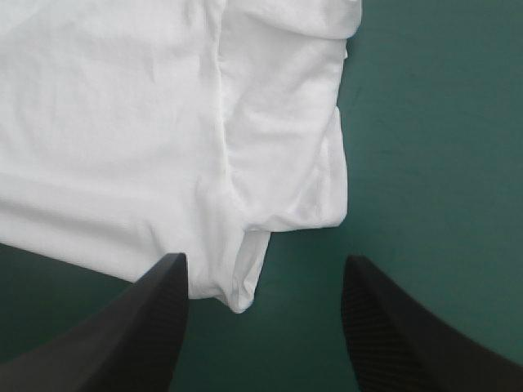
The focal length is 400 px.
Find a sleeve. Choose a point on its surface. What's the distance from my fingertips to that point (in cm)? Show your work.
Where the fingertips would meet: pixel (264, 283), depth ≈ 12.2 cm
Sleeve: pixel (282, 48), depth ≈ 28.5 cm
Forward = object depth - fingertip depth = 28.5 - 12.2 = 16.3 cm
Right of the fingertips ≈ 1.4 cm
Down from the fingertips ≈ -12.3 cm
Total distance = sqrt(forward^2 + right^2 + down^2) = sqrt(16.3^2 + 1.4^2 + (-12.3)^2) = 20.5 cm
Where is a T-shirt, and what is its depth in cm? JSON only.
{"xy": [169, 126], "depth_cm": 29.6}
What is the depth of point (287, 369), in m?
0.282
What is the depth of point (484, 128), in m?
0.270
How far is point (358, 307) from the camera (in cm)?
10.4
